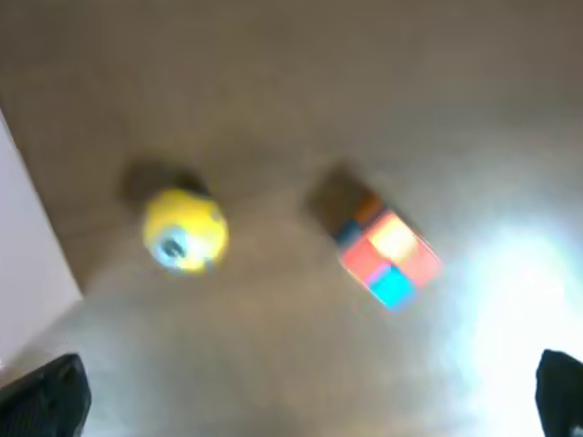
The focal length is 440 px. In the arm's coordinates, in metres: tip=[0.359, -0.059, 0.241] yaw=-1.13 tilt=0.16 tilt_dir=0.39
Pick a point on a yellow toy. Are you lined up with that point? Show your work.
Yellow toy: pixel (185, 230)
Where the gripper would land: (299, 176)
Offset right in the picture ≈ -0.075 m
Offset up in the picture ≈ -0.028 m
Picture right, in the arm's axes = (cos(yaw), sin(yaw)) = (cos(-1.13), sin(-1.13)) = (0.427, -0.904)
Picture up, in the arm's axes = (-sin(yaw), cos(yaw)) = (0.904, 0.427)
Move = offset right · picture right + offset up · picture up = -0.075 · (0.427, -0.904) + (-0.028) · (0.904, 0.427) = (-0.057, 0.056) m
Goal = tip + move = (0.359, -0.059) + (-0.057, 0.056) = (0.302, -0.003) m
Distance to move = √((-0.057)² + 0.056²) = 0.080 m
Lined up (within 0.02 m)? 0.080 ≥ 0.02, so no
